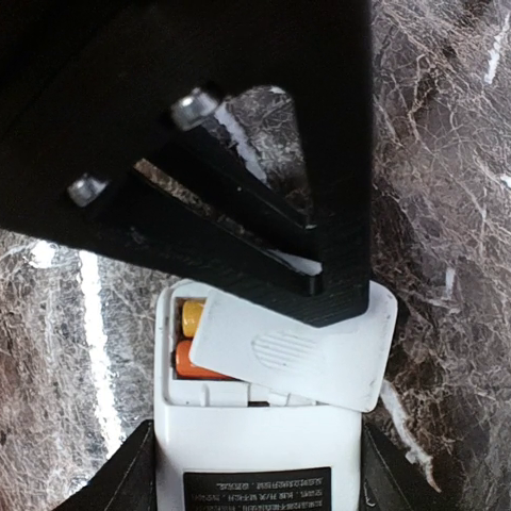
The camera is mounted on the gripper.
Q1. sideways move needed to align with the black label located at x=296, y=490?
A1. 9 millimetres right.

